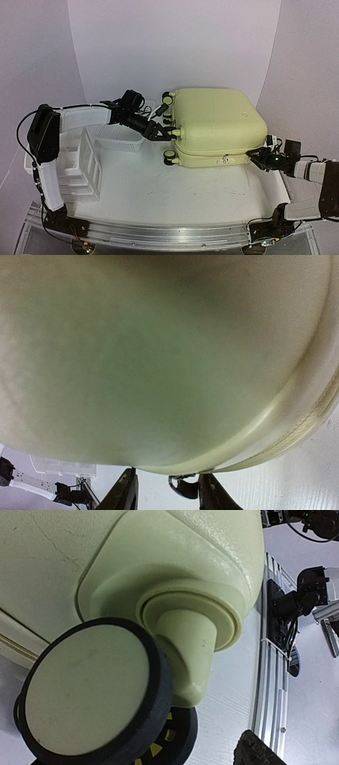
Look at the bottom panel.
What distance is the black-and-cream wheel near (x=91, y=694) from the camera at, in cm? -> 6.6 centimetres.
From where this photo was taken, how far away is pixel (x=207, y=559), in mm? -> 91 millimetres.
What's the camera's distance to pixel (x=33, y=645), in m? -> 0.136 metres.
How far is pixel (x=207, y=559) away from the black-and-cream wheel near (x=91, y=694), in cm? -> 6.4 centimetres.
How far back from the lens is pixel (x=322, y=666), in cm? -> 66.8 centimetres.
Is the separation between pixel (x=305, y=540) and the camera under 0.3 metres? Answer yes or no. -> No.
